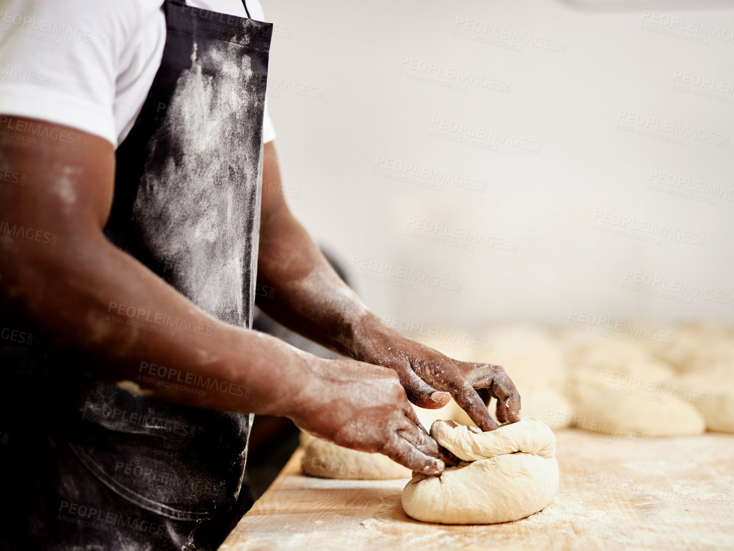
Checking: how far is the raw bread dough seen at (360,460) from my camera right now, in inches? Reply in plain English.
Relative to the camera, the raw bread dough seen at (360,460) sits at a depth of 37.4in.
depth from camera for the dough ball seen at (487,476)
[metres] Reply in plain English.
The distance between the lens and the dough ball seen at (487,476) is 0.755m.
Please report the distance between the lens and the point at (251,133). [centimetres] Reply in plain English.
In camera coordinates, the point at (251,133) has a depth of 71.7cm.
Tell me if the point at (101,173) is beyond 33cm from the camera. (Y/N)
Y
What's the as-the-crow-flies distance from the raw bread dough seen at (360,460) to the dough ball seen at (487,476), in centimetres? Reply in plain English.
In the real scene, the raw bread dough seen at (360,460) and the dough ball seen at (487,476) are separated by 24.7cm, point to point.
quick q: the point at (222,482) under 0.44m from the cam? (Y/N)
N
